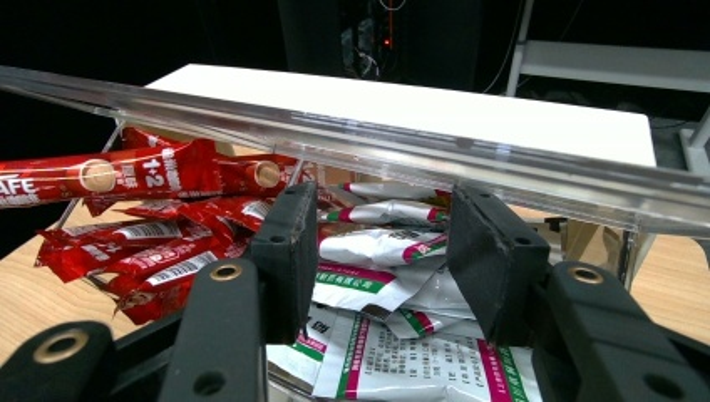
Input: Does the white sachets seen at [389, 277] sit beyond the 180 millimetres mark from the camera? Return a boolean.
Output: false
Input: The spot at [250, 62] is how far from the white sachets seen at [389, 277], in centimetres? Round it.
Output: I get 121 centimetres.
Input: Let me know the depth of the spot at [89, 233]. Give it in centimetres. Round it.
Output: I'd say 18 centimetres.
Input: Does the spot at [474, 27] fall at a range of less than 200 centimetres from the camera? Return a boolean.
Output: true
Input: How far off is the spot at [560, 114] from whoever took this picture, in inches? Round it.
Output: About 6 inches.
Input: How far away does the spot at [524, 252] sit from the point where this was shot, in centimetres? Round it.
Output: Roughly 7 centimetres from the viewpoint.
